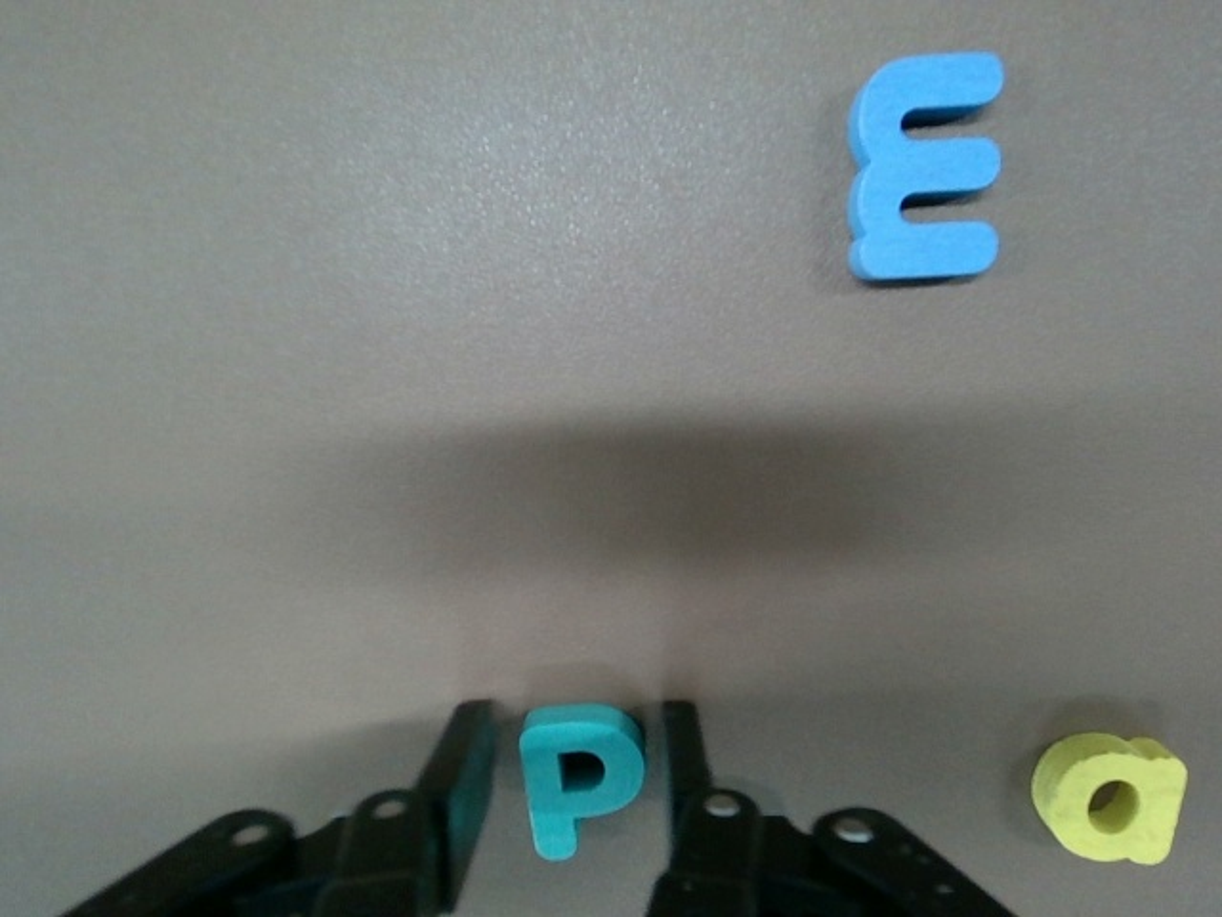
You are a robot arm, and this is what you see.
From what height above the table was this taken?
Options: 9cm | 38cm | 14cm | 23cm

14cm

